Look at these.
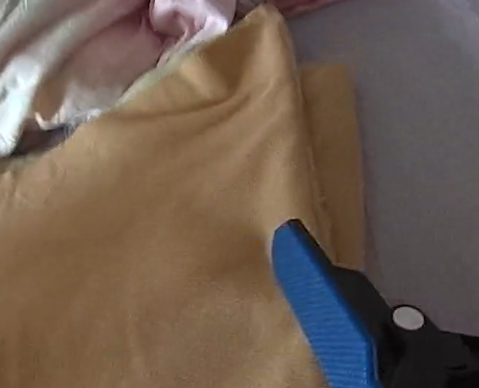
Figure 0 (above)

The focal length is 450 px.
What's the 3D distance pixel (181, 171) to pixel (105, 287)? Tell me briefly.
Best guess: 74 mm.

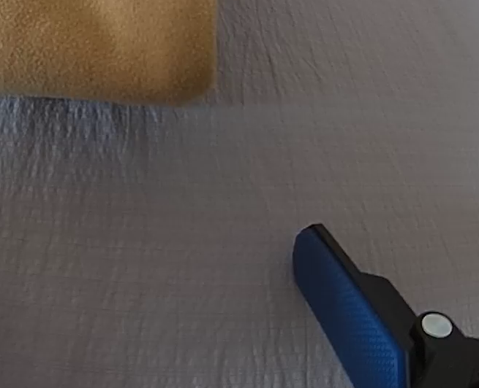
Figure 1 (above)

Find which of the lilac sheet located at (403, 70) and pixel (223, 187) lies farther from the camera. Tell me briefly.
That's the lilac sheet located at (403, 70).

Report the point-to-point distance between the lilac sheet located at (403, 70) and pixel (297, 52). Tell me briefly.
Just about 55 mm.

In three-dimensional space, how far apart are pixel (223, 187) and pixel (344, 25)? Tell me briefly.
It comes to 111 mm.

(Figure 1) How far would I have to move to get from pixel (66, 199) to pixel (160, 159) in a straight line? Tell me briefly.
About 33 mm apart.

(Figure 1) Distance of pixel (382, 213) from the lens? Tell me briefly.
The camera is 155 mm from pixel (382, 213).

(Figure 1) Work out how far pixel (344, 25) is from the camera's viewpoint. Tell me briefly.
About 202 mm from the camera.

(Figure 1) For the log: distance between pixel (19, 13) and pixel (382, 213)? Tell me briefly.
Best guess: 132 mm.

